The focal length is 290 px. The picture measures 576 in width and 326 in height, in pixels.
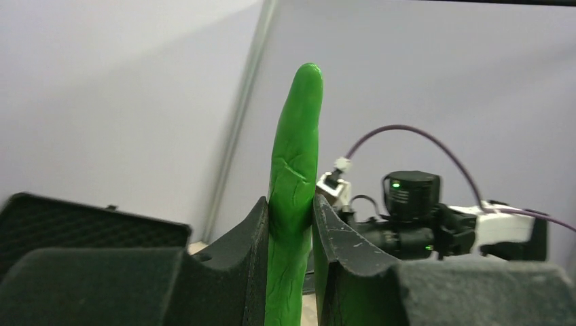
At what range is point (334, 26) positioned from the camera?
0.921 metres

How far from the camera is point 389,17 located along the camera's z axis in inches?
33.16

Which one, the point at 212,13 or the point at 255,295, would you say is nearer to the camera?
the point at 255,295

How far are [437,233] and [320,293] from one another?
0.350 meters

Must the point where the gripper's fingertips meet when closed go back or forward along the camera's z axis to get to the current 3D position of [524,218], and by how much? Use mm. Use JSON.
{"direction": "forward", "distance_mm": 347}

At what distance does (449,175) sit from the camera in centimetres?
76.0

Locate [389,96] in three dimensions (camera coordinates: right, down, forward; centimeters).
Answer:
(27.5, -19.1, 83.3)

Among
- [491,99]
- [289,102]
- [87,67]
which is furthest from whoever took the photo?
[491,99]

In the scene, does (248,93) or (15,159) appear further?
(248,93)

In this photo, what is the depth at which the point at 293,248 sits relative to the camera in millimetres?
133

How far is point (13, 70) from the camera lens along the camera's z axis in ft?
1.616

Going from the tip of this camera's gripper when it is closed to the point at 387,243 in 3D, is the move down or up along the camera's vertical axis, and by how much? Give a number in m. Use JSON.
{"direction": "down", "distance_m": 0.083}

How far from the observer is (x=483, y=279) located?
0.106 ft

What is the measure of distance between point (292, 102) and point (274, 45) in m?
0.977

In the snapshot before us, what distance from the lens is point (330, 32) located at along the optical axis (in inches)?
36.48

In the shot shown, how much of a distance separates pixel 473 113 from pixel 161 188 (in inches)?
34.24

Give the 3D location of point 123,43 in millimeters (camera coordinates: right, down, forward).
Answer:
(-372, -263, 640)

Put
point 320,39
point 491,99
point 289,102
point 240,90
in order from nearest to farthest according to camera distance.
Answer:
point 289,102 → point 491,99 → point 320,39 → point 240,90

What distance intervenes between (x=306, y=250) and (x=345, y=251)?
0.062m

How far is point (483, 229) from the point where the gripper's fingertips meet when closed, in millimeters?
414

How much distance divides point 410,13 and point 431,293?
3.114 feet

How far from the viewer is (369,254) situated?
0.077 meters

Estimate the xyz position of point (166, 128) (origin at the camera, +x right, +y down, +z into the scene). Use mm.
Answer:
(-349, -95, 806)

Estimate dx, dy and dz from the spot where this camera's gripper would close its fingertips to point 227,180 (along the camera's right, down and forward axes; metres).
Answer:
(-0.240, 0.044, 0.939)

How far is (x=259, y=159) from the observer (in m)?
1.033

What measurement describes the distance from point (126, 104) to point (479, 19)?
892mm

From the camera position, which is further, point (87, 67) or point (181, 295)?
point (87, 67)
